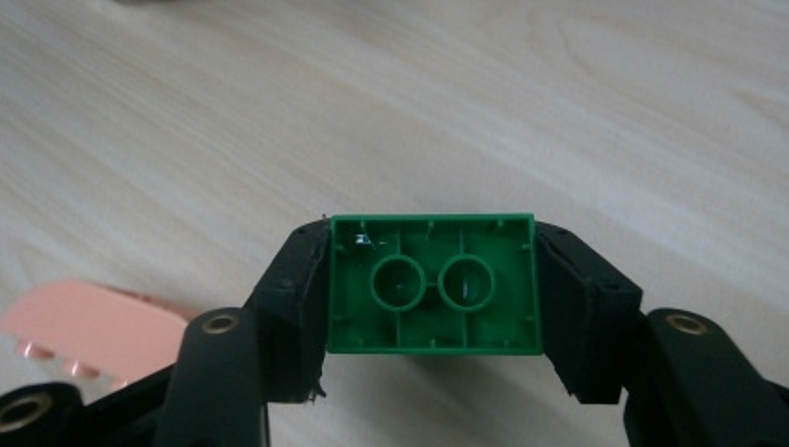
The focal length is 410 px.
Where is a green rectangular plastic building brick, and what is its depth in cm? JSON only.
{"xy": [434, 295], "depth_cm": 8.7}
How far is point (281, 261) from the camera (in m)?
0.079
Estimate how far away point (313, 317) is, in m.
0.077
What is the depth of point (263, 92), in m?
0.168
